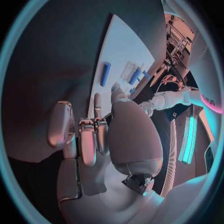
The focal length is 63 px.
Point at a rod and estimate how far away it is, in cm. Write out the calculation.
Position in the image: (106, 73)
Opposite edges: (101, 85), (108, 62)
Apparent size = √((108 − 101)² + (85 − 62)²) = 24 px
Actual size ≈ 4.9 cm
Distance = focal length × actual size / apparent size = 63 × 4.9 / 24 = 12.9 cm
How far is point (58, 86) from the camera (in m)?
0.091
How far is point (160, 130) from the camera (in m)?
1.504
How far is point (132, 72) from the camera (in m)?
0.200
